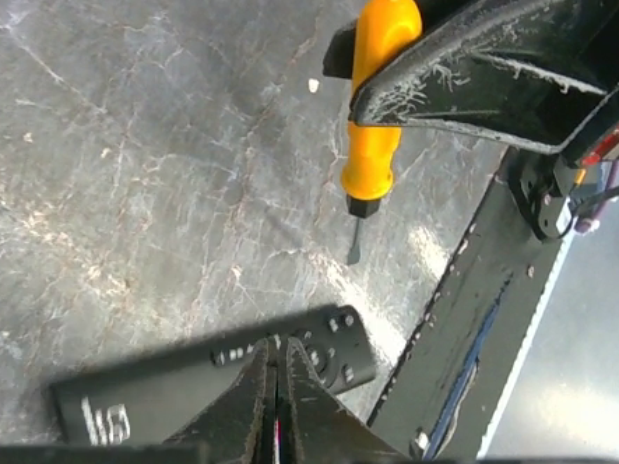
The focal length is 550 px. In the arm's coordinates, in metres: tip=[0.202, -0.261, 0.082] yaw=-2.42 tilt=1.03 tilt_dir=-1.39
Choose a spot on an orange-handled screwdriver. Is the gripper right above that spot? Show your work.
Orange-handled screwdriver: pixel (389, 25)
Where the gripper would land: (144, 324)
Error right in the picture: about 0.021 m
Error up in the picture: about 0.086 m
Picture right, in the arm's axes = (cos(yaw), sin(yaw)) = (cos(-2.42), sin(-2.42)) = (-0.751, -0.661)
Picture up, in the arm's axes = (-sin(yaw), cos(yaw)) = (0.661, -0.751)
Move = error right * picture right + error up * picture up = 0.021 * (-0.751, -0.661) + 0.086 * (0.661, -0.751) = (0.041, -0.078) m
Target = tip + move = (0.202, -0.261) + (0.041, -0.078) = (0.243, -0.339) m
Distance to move = sqrt(0.041^2 + (-0.078)^2) = 0.088 m
Lined up (within 0.02 m)? 0.088 >= 0.02, so no
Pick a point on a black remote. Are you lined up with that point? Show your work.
Black remote: pixel (137, 401)
Where the gripper would land: (144, 324)
Error right in the picture: about -0.010 m
Error up in the picture: about -0.025 m
Picture right, in the arm's axes = (cos(yaw), sin(yaw)) = (cos(-2.42), sin(-2.42)) = (-0.751, -0.661)
Picture up, in the arm's axes = (-sin(yaw), cos(yaw)) = (0.661, -0.751)
Move = error right * picture right + error up * picture up = -0.010 * (-0.751, -0.661) + (-0.025) * (0.661, -0.751) = (-0.009, 0.025) m
Target = tip + move = (0.202, -0.261) + (-0.009, 0.025) = (0.193, -0.236) m
Distance to move = sqrt((-0.009)^2 + 0.025^2) = 0.027 m
Lined up (within 0.02 m)? 0.027 >= 0.02, so no
